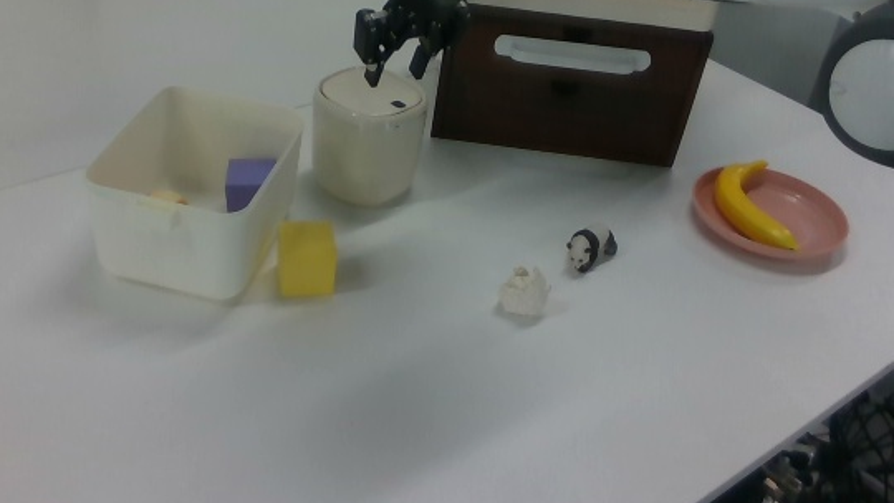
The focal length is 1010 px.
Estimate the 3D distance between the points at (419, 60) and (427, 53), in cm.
1.7
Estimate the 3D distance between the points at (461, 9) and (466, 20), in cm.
1.5
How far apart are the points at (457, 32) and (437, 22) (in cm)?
4.9
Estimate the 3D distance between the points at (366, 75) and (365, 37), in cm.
7.2
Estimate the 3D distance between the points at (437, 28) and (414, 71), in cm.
8.5
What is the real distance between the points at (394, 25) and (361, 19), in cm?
3.7
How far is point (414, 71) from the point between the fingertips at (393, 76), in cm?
2.8
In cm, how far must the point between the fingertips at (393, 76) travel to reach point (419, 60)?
3.6
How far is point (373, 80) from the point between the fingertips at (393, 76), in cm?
3.6
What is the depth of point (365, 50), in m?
1.08
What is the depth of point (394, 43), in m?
1.09
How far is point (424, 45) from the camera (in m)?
1.15
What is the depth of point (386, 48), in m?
1.10
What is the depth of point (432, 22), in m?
1.09
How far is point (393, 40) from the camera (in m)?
1.09
